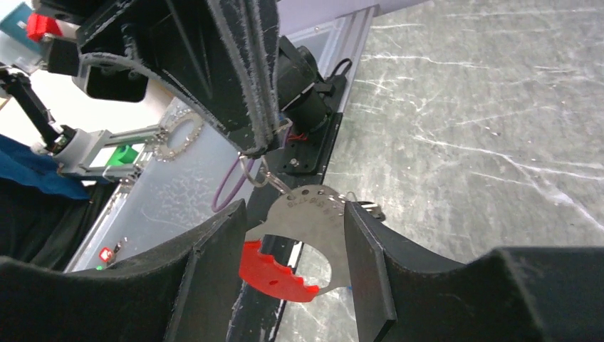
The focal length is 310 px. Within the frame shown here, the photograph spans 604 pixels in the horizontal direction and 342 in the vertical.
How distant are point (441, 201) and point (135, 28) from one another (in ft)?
1.037

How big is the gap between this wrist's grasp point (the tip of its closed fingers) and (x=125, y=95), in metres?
0.157

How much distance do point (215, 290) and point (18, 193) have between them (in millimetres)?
1014

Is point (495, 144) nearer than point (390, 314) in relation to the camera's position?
No

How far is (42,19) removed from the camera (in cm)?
19.0

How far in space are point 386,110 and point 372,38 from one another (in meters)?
0.196

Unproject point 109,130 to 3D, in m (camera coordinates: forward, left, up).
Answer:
(0.943, 0.610, 0.122)

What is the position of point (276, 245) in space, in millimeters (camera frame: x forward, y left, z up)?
(415, 41, -102)

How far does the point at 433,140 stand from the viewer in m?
0.386

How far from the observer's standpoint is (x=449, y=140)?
37.5 cm

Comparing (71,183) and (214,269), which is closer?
(214,269)

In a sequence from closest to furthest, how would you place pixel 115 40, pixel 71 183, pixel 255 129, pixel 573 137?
1. pixel 255 129
2. pixel 115 40
3. pixel 573 137
4. pixel 71 183

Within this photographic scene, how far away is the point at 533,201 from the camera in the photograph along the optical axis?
29.4 cm

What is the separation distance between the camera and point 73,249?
825mm

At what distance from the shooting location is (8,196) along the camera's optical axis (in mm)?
783

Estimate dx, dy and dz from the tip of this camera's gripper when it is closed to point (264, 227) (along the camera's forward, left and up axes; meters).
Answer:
(0.033, 0.020, -0.015)

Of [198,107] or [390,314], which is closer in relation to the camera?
[390,314]

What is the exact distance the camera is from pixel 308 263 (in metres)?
0.378

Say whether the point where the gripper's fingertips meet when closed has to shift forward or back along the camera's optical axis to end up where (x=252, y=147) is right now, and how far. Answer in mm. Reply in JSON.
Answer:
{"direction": "back", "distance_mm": 21}

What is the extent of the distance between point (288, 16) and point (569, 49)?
534 mm

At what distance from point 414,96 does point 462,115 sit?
0.079 meters

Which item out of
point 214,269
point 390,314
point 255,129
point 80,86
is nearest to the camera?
point 390,314

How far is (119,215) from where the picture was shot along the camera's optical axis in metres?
0.677

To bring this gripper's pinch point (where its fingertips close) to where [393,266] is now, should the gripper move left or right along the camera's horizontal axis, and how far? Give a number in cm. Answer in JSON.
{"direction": "right", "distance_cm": 2.5}

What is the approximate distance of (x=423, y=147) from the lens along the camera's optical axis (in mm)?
387

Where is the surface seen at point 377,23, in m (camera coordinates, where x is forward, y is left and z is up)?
(0.590, -0.135, 0.280)

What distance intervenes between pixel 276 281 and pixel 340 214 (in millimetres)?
75
